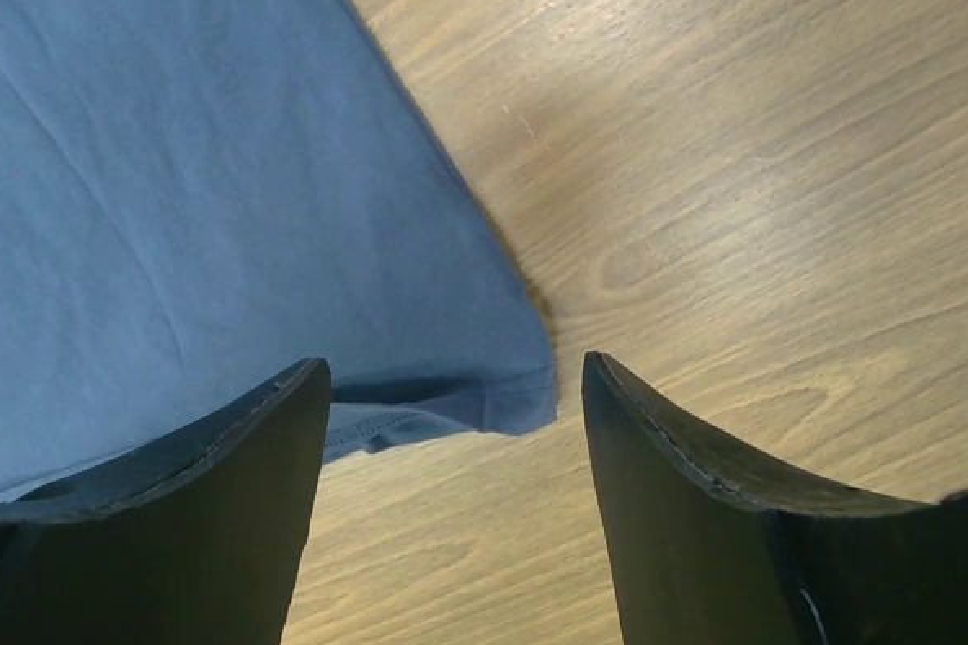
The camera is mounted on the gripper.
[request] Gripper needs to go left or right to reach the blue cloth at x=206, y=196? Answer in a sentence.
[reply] With the gripper as reference, the blue cloth at x=206, y=196 sits to the left.
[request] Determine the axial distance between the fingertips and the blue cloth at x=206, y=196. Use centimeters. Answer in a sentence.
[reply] The blue cloth at x=206, y=196 lies ahead of the gripper tips, along the gripper axis, by 9.6 centimeters.
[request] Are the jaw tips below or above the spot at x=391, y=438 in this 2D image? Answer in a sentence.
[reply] The jaw tips appear above the spot at x=391, y=438 in the 2D image.
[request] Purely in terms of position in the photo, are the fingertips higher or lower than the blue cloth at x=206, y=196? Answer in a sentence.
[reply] In the photo, the fingertips appear lower than the blue cloth at x=206, y=196.
